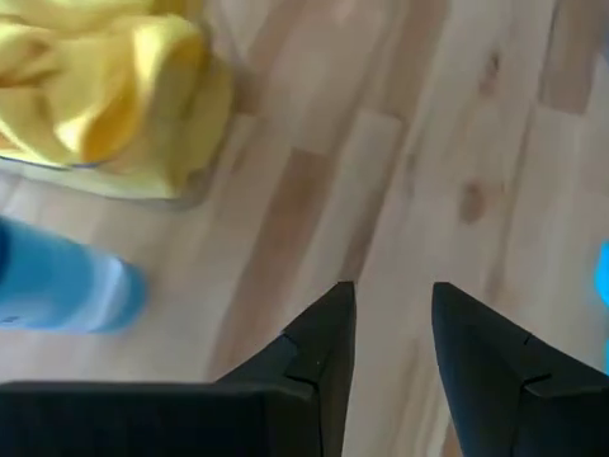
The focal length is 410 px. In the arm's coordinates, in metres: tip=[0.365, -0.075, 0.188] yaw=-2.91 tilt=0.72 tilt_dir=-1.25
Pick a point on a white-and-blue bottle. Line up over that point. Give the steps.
White-and-blue bottle: at (34, 281)
Where the gripper would land: (397, 356)
Offset right in the picture ~ -0.188 m
Offset up in the picture ~ 0.031 m
Picture right, in the arm's axes = (cos(yaw), sin(yaw)) = (cos(-2.91), sin(-2.91)) = (-0.973, -0.230)
Picture up, in the arm's axes = (-sin(yaw), cos(yaw)) = (0.230, -0.973)
Move = offset right * picture right + offset up * picture up = -0.188 * (-0.973, -0.230) + 0.031 * (0.230, -0.973) = (0.190, 0.013) m
Goal = tip + move = (0.365, -0.075) + (0.190, 0.013) = (0.555, -0.062) m
Length of the move = sqrt(0.190**2 + 0.013**2) = 0.190 m
Already lined up (within 0.02 m)? 0.190 >= 0.02, so no
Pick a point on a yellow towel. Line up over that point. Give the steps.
Yellow towel: at (83, 74)
Where the gripper would land: (397, 356)
Offset right in the picture ~ -0.196 m
Offset up in the picture ~ 0.166 m
Picture right, in the arm's axes = (cos(yaw), sin(yaw)) = (cos(-2.91), sin(-2.91)) = (-0.973, -0.230)
Picture up, in the arm's axes = (-sin(yaw), cos(yaw)) = (0.230, -0.973)
Move = offset right * picture right + offset up * picture up = -0.196 * (-0.973, -0.230) + 0.166 * (0.230, -0.973) = (0.229, -0.116) m
Goal = tip + move = (0.365, -0.075) + (0.229, -0.116) = (0.594, -0.191) m
Length of the move = sqrt(0.229**2 + (-0.116)**2) = 0.257 m
Already lined up (within 0.02 m)? 0.257 >= 0.02, so no
